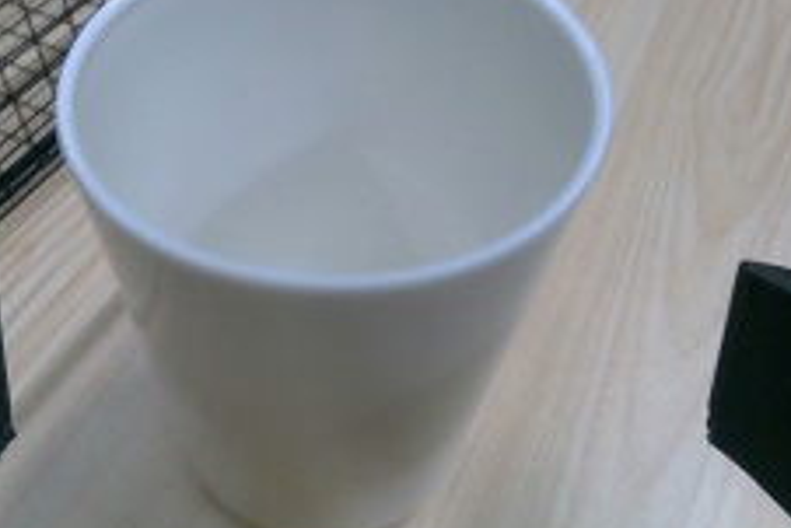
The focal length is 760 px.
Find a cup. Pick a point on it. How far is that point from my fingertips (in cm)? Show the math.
Where the fingertips would meet: pixel (355, 288), depth ≈ 11.4 cm
Cup: pixel (334, 89), depth ≈ 14.2 cm
Ahead = object depth - fingertip depth = 14.2 - 11.4 = 2.8 cm
Right of the fingertips ≈ -0.2 cm
Down from the fingertips ≈ -3.5 cm
Straight-line distance = √(ahead² + right² + down²) = √(2.8² + (-0.2)² + (-3.5)²) = 4.5 cm
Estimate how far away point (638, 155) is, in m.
0.232
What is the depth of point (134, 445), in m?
0.176
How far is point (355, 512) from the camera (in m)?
0.143
